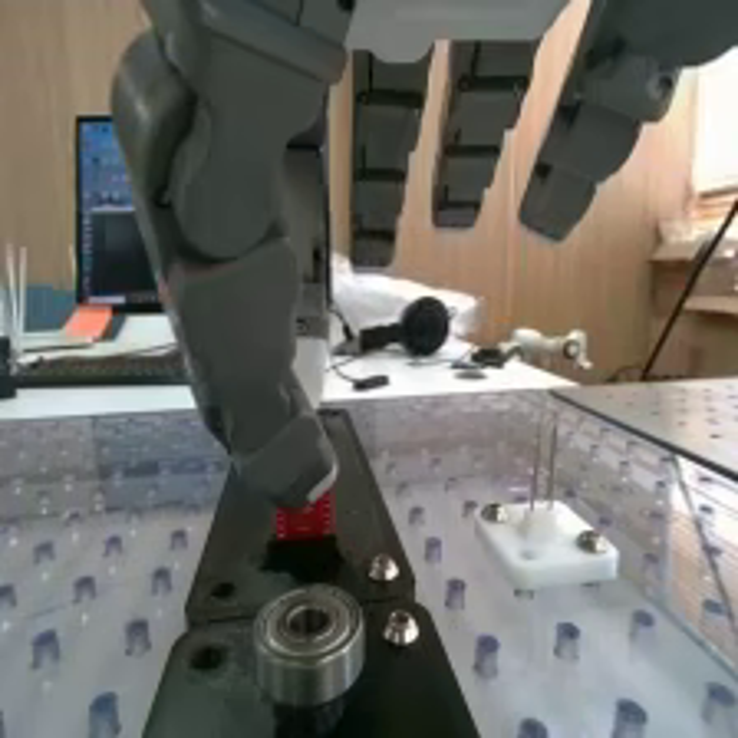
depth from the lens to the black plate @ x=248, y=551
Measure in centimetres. Its depth is about 15.4 centimetres.
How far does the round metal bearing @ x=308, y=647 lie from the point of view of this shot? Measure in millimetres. It's 90 millimetres away.
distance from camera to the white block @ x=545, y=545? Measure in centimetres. It's 15.7 centimetres away.
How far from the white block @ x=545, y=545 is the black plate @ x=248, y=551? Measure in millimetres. The distance is about 103 millimetres.
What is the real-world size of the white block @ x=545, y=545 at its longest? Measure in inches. 1.6 inches or so.
